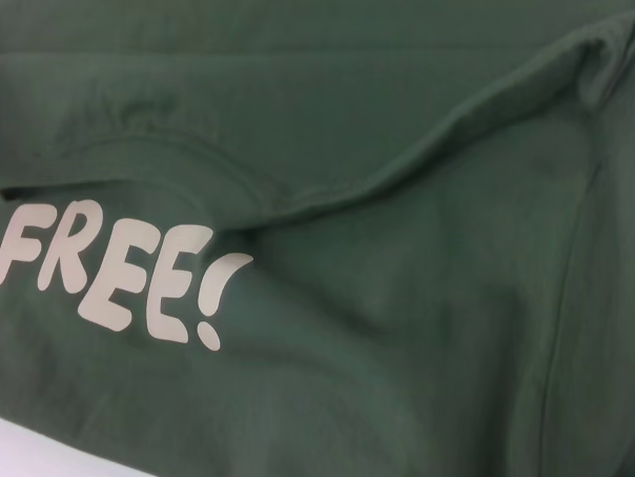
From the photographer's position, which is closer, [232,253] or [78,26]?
[232,253]

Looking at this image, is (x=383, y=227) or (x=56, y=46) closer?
(x=383, y=227)

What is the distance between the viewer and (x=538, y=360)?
20.8 cm

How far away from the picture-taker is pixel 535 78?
0.23 meters

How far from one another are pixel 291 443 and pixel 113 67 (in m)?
0.23

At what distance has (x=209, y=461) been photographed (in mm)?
252

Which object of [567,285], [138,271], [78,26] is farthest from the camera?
[78,26]

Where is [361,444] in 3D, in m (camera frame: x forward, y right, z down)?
(0.228, 0.016, 0.074)

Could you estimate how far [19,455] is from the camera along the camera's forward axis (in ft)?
0.97

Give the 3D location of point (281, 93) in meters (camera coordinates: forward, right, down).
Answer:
(0.300, -0.017, -0.068)

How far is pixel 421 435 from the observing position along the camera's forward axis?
218mm

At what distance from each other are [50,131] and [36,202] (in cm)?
4.3

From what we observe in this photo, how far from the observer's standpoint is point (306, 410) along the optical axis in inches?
9.50

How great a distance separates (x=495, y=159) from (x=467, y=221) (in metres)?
0.03

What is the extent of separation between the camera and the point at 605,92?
0.734 feet

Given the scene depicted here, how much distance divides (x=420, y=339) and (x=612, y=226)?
0.245 feet

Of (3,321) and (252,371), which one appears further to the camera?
(3,321)

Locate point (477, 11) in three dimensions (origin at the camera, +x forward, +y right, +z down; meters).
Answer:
(0.268, 0.067, -0.094)

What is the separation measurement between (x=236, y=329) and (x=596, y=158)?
0.15 meters

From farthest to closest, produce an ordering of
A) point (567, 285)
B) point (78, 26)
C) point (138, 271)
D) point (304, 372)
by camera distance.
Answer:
point (78, 26), point (138, 271), point (304, 372), point (567, 285)

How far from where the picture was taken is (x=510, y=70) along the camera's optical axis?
0.25 meters

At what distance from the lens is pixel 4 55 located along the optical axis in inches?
15.87

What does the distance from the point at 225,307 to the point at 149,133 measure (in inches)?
4.35
